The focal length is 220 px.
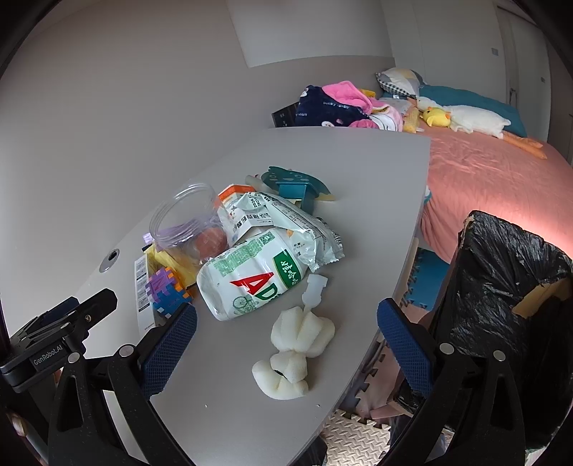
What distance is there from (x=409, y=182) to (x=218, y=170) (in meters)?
0.40

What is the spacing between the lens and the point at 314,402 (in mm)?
131

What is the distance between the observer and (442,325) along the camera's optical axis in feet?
0.68

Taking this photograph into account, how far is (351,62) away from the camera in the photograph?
3.174ft

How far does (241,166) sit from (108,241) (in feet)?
1.13

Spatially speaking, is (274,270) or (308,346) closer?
(308,346)

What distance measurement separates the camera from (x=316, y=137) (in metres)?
0.48

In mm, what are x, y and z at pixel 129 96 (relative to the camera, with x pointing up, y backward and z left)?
(303, -292, 330)

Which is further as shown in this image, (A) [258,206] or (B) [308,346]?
(A) [258,206]

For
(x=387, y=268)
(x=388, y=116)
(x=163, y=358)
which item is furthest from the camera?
(x=388, y=116)

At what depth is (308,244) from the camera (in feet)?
0.61

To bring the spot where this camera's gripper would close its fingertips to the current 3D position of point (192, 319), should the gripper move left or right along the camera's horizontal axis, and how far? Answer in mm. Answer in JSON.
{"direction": "left", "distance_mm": 49}

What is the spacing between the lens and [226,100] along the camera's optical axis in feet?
1.62

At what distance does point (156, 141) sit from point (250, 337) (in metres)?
0.45

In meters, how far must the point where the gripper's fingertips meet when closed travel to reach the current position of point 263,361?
0.06

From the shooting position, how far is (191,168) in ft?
1.60

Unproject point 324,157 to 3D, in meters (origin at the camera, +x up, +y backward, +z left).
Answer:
(0.158, -0.390, -0.071)

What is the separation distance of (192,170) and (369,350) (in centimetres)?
52.8

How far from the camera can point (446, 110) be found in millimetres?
1012

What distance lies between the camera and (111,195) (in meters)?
0.34

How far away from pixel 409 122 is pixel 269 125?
38.64 inches

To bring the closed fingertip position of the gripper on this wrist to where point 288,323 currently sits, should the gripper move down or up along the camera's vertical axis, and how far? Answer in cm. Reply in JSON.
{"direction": "down", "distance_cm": 2.6}

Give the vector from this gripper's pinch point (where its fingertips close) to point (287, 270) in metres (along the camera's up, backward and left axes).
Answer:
(0.010, -0.066, 0.001)

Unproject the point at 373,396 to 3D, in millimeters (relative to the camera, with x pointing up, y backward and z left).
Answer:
(-581, -623, -323)

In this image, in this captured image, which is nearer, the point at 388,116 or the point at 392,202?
the point at 392,202

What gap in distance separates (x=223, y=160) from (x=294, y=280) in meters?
0.43

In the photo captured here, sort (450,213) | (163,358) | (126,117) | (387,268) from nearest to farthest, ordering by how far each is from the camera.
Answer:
(163,358) → (387,268) → (126,117) → (450,213)
